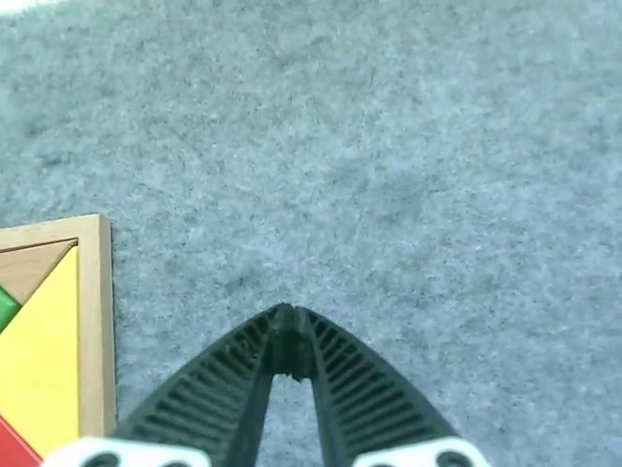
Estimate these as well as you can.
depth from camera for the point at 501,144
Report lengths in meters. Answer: 0.183 meters
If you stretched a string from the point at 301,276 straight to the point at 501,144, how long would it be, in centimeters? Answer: 10.0 centimeters
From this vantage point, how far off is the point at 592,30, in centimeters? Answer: 19.0 centimeters
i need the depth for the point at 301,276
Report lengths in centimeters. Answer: 18.0 centimeters
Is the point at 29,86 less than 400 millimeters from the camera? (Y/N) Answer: Y
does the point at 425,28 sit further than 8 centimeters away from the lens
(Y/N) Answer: Y
